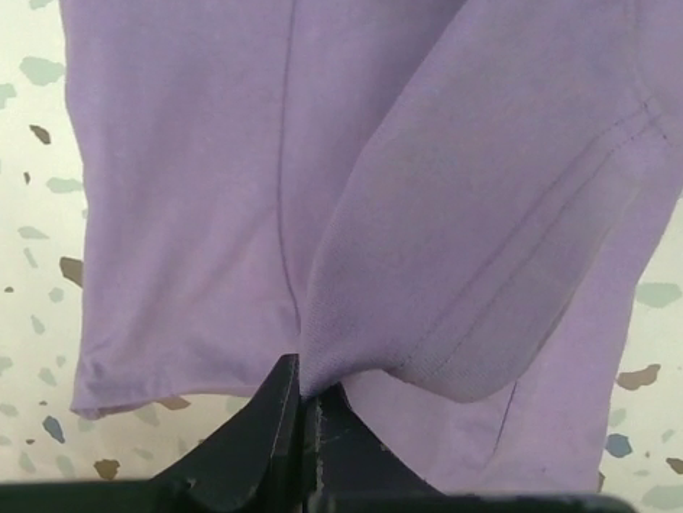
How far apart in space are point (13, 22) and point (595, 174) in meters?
0.23

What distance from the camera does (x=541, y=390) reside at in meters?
0.24

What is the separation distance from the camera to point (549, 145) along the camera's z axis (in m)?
0.20

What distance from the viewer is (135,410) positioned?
1.004 ft

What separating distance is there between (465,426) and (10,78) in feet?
0.80

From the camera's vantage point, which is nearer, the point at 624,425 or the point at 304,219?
the point at 304,219

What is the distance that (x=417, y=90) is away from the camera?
177mm

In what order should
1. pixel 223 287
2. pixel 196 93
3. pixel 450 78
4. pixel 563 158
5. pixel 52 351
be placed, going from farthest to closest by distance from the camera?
1. pixel 52 351
2. pixel 223 287
3. pixel 196 93
4. pixel 563 158
5. pixel 450 78

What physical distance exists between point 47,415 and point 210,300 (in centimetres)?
14.2

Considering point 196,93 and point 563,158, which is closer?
point 563,158

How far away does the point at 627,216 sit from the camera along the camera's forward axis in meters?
0.21

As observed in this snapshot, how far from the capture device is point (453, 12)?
7.90 inches

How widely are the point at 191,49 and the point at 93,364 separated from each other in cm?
15.5

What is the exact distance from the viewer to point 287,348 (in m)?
0.26

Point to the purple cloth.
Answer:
(346, 170)

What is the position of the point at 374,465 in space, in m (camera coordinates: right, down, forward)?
(0.005, 0.029, 0.078)

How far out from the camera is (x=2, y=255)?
27.5 centimetres

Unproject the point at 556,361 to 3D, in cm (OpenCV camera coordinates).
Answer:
(8.9, 4.4, 23.3)
